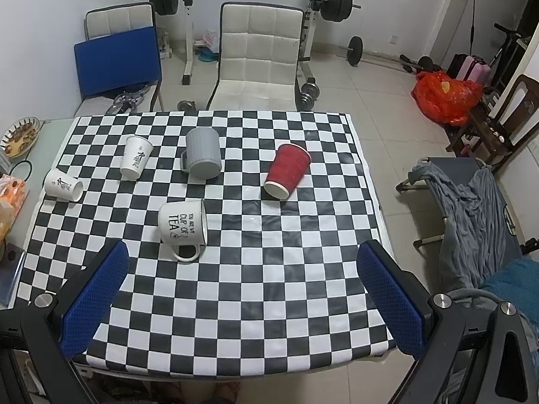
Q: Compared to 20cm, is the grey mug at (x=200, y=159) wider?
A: no
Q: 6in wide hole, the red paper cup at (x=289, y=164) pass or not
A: yes
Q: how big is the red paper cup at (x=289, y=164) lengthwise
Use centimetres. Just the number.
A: 13.4
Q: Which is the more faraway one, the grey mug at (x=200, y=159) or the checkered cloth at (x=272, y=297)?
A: grey mug
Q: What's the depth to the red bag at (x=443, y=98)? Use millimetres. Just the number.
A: 1830
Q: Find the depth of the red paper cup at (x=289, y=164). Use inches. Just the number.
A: 24.9
